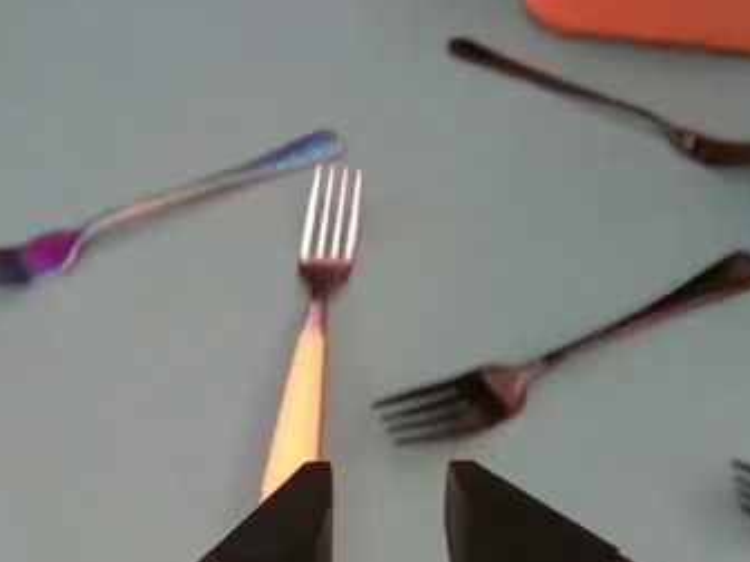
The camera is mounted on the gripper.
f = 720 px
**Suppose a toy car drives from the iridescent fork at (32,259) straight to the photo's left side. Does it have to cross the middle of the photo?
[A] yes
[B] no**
[B]

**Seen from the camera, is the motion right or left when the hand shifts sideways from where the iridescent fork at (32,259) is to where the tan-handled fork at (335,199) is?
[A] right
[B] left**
[A]

